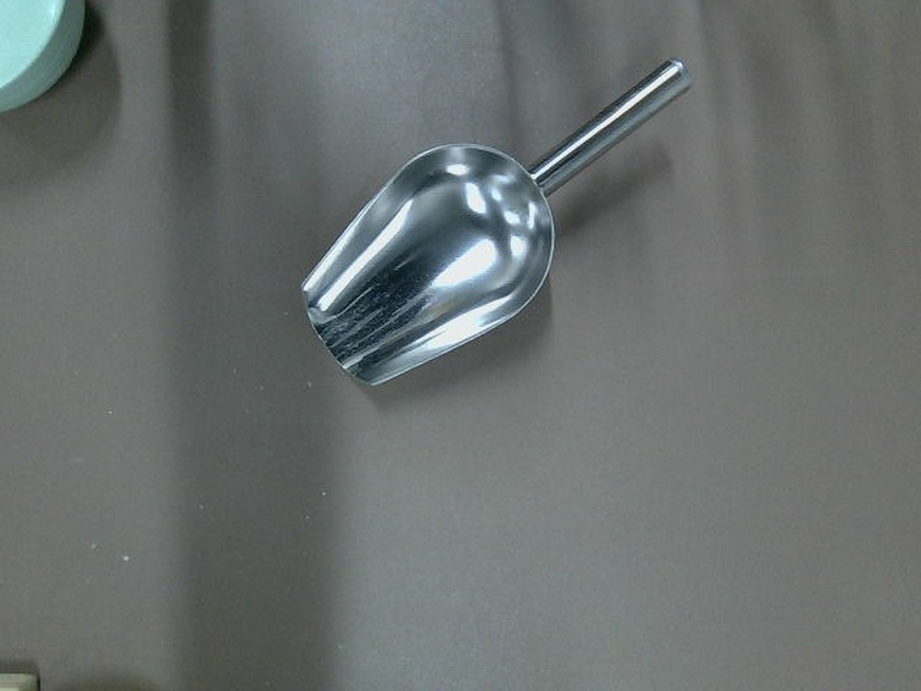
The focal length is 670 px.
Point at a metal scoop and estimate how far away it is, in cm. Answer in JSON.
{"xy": [442, 258], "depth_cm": 35.7}
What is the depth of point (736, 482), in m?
0.376
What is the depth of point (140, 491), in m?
0.375
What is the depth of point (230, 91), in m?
0.384
